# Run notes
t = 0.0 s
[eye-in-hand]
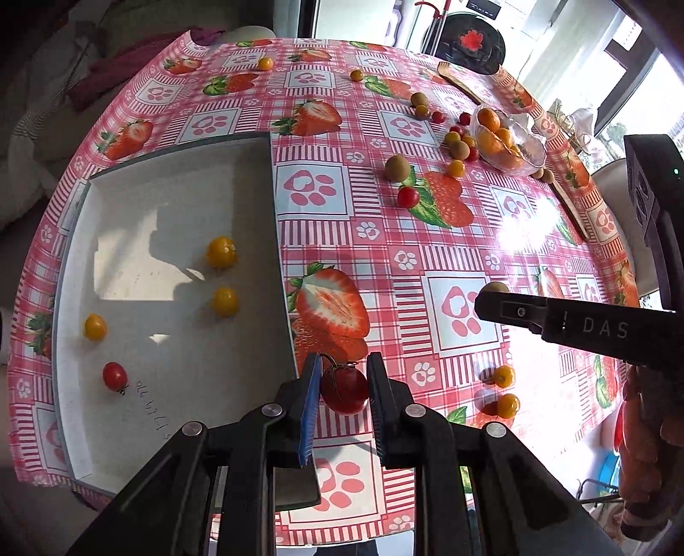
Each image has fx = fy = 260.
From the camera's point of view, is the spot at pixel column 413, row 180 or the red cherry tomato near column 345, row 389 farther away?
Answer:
The spot at pixel column 413, row 180.
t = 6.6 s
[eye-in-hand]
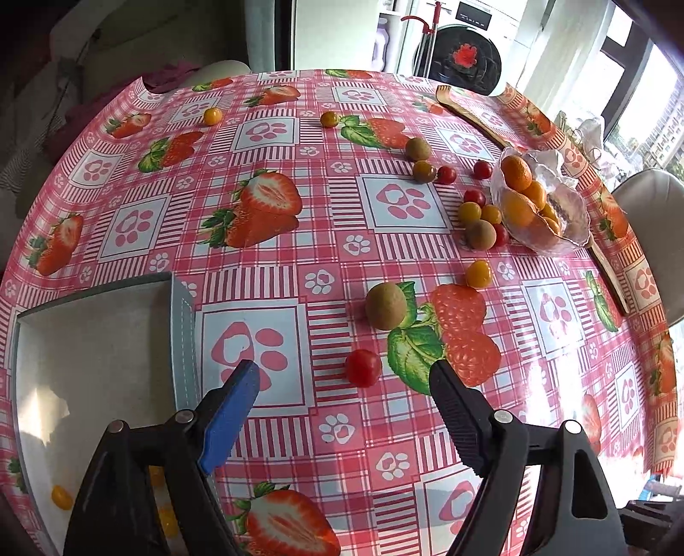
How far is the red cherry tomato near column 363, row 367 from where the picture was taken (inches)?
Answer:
5.4 inches.
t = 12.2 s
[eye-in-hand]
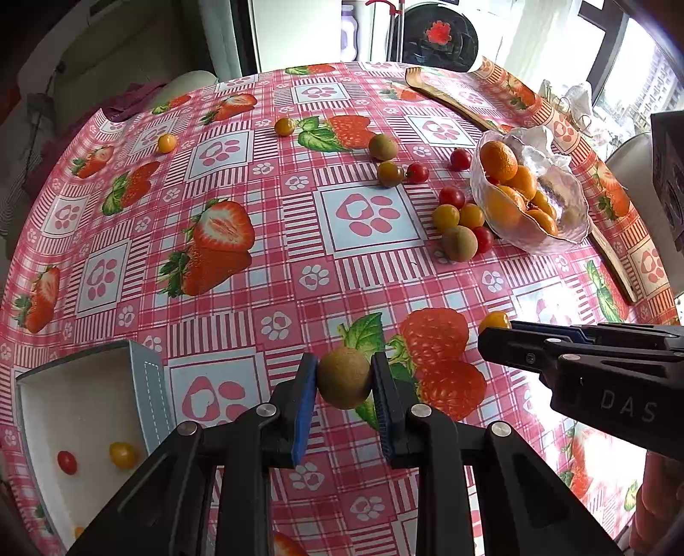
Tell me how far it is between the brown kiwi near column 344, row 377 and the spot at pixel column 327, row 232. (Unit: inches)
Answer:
4.5 inches.
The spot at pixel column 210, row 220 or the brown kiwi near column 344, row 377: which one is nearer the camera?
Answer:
The brown kiwi near column 344, row 377.
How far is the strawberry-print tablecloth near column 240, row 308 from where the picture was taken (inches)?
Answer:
6.4 inches.
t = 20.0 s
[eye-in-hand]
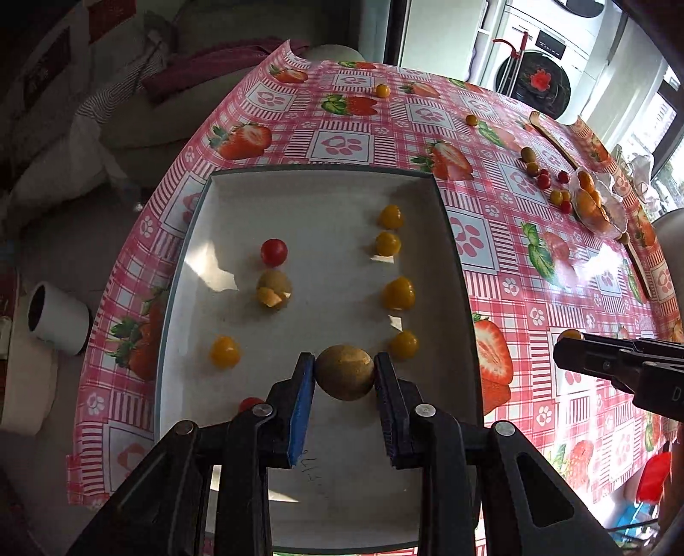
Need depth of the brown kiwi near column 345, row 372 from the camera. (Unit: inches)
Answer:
4.2 inches.
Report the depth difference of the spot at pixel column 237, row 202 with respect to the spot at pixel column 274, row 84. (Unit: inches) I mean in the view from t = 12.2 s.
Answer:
-4.2 inches.
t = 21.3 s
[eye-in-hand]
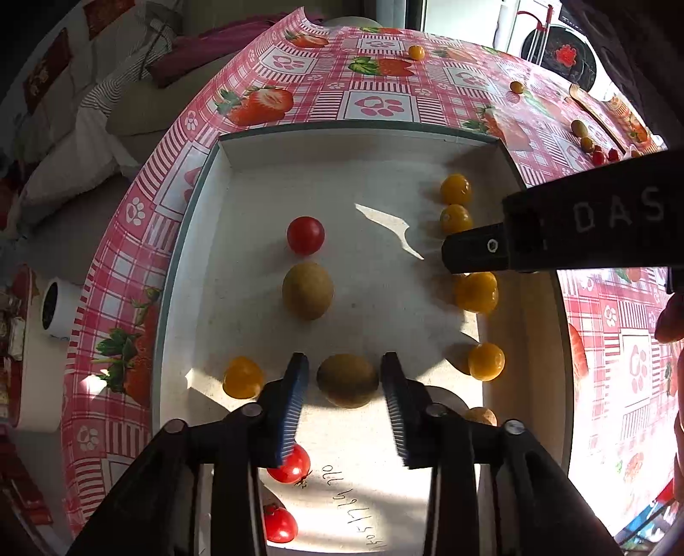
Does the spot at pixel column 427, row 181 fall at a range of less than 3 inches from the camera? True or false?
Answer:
False.
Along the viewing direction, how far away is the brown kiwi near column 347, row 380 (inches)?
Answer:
4.1 inches.
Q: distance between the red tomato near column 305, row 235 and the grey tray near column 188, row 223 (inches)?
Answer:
2.8 inches.
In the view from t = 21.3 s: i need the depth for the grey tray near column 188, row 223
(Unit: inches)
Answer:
5.2 inches.
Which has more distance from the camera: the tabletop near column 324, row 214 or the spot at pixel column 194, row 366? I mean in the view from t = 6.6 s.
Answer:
The tabletop near column 324, row 214.
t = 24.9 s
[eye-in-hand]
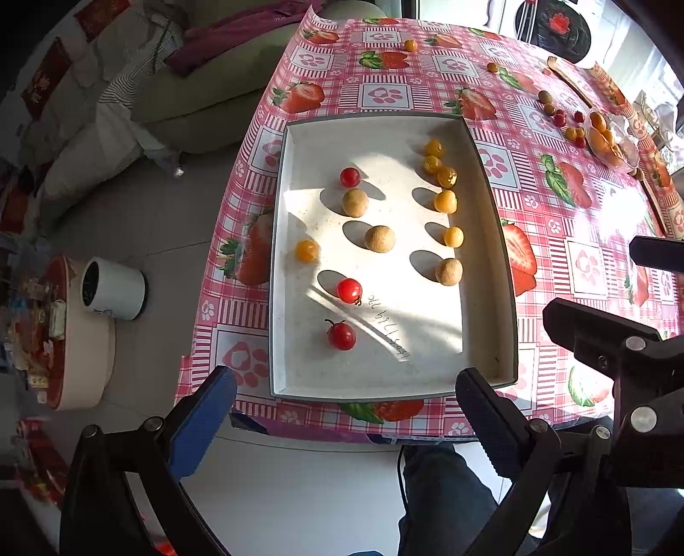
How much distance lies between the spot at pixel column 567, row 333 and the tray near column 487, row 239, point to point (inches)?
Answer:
7.0 inches.
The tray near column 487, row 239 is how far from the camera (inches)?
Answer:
8.9 inches.
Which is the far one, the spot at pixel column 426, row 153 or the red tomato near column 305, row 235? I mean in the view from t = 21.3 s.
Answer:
The spot at pixel column 426, row 153.
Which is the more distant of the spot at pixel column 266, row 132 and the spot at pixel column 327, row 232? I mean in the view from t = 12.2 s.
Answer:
The spot at pixel column 266, row 132.
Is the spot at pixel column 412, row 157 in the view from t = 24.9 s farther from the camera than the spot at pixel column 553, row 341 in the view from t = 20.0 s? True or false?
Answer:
True.
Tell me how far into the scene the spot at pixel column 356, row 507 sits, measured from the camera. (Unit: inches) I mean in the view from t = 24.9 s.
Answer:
26.8 inches.
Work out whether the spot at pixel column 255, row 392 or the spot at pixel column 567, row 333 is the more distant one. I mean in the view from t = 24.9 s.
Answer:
The spot at pixel column 255, row 392.
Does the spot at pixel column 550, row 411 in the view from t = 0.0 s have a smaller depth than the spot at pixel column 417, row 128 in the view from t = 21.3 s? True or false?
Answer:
False.
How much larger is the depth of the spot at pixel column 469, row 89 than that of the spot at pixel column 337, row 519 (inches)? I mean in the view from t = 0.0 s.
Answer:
9.5 inches.
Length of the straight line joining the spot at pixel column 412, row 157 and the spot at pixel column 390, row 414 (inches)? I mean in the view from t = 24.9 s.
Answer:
10.5 inches.
